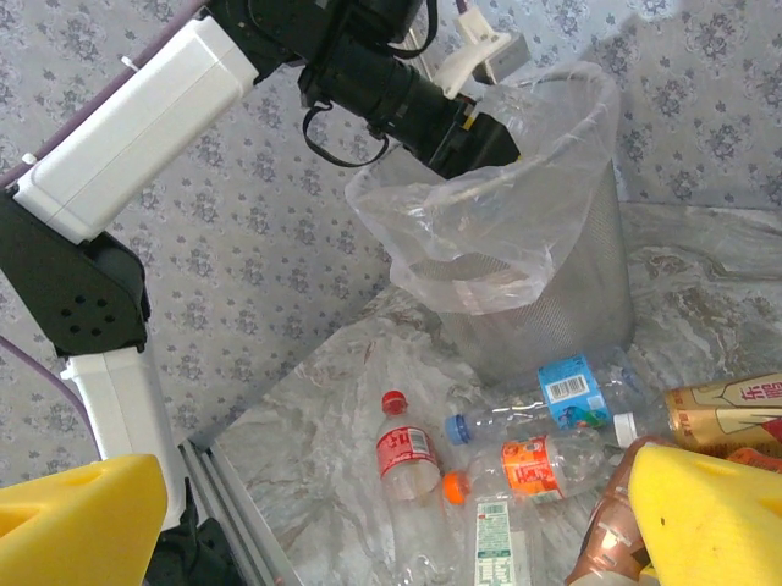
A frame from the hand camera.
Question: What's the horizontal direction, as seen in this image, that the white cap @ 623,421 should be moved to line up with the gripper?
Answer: left

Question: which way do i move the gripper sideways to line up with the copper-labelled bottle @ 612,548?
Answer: right

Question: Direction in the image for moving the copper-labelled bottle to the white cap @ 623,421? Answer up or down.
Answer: up

